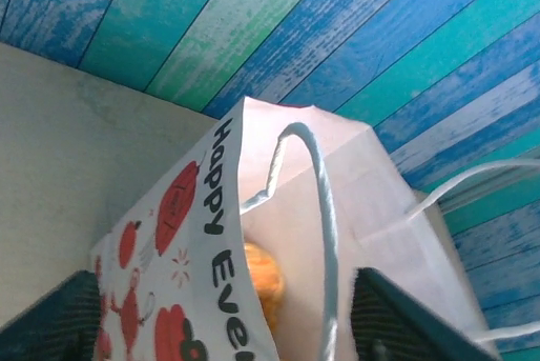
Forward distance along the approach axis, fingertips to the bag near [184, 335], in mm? 70 mm
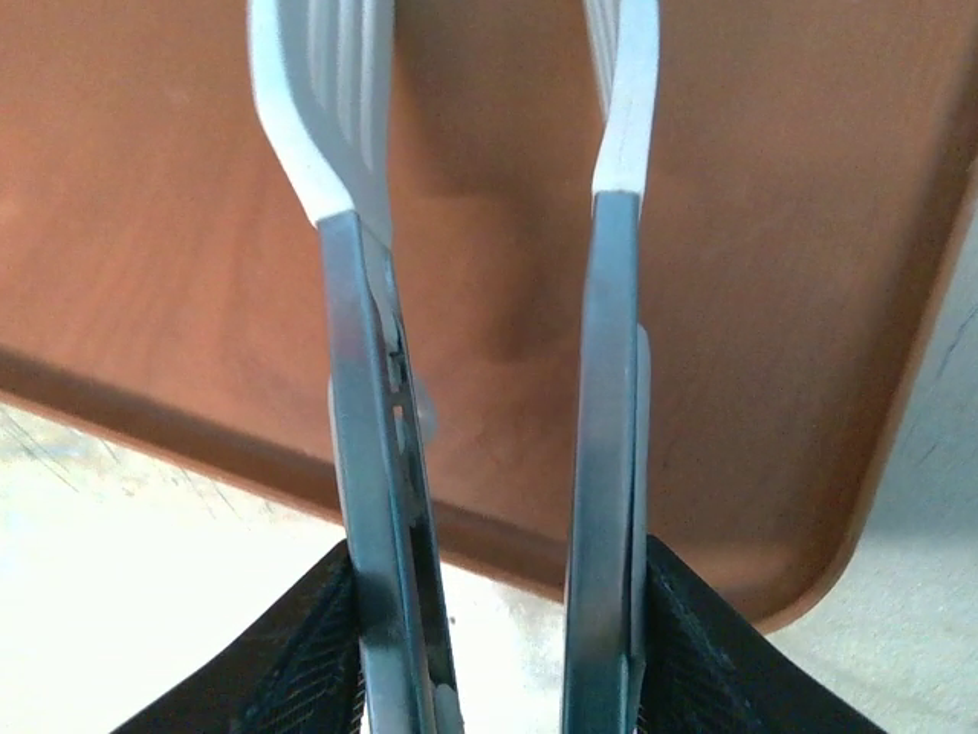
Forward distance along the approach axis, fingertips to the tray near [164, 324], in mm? 70 mm
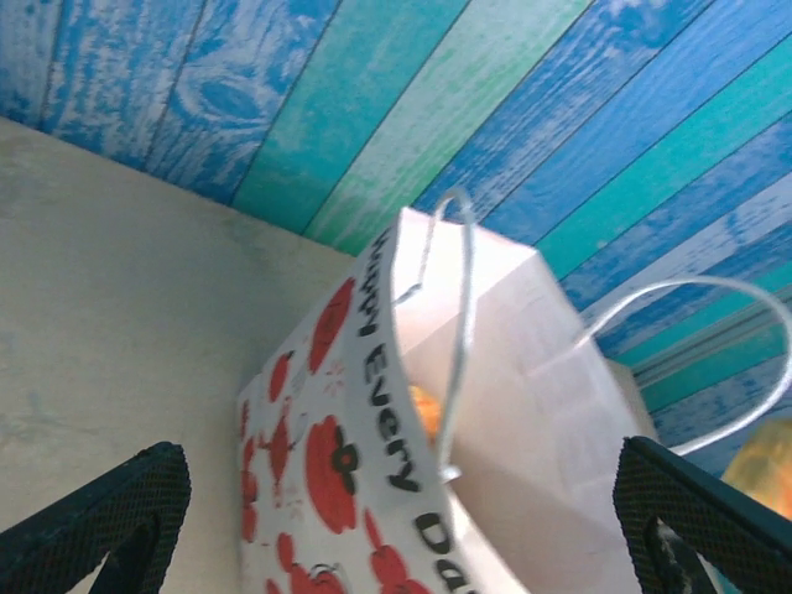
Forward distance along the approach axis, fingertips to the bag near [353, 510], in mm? 82 mm
